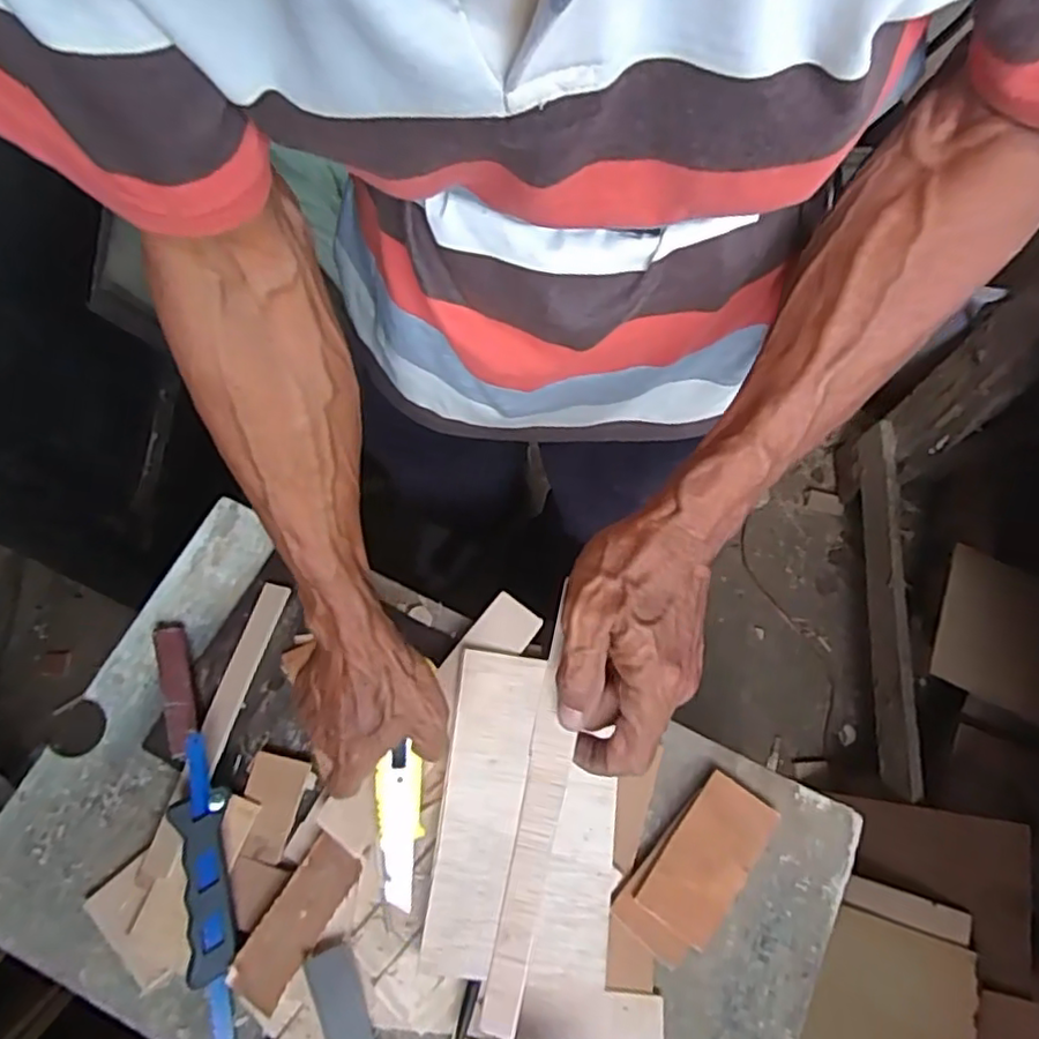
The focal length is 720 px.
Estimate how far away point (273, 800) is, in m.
0.523
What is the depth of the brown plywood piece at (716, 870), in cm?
52.0
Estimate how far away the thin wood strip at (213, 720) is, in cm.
53.7
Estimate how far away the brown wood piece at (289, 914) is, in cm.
49.2
